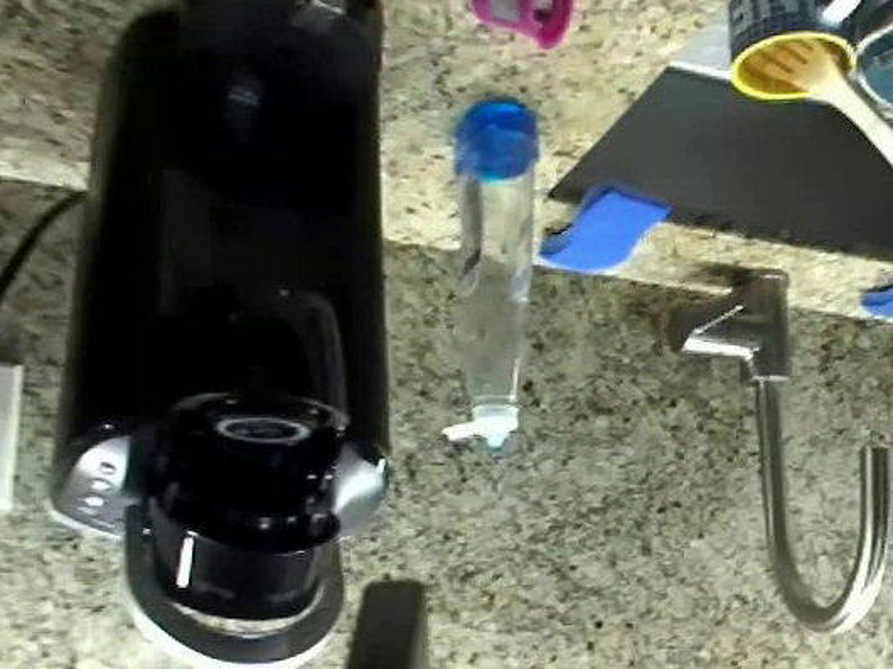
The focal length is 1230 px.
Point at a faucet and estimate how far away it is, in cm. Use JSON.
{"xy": [728, 329], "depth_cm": 115.4}
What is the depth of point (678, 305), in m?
1.202
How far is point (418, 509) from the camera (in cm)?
106.8
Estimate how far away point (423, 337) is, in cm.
109.8
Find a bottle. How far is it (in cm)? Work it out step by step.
Position in the image: (497, 132)
Opposite edges: (486, 443), (498, 100)
Span in the image = √((498 − 486)² + (443 − 100)²) = 343 px
True span ≈ 24.7 cm
Depth = focal length × true span / span in the image = 1230 × 24.7 / 343 = 88.6 cm
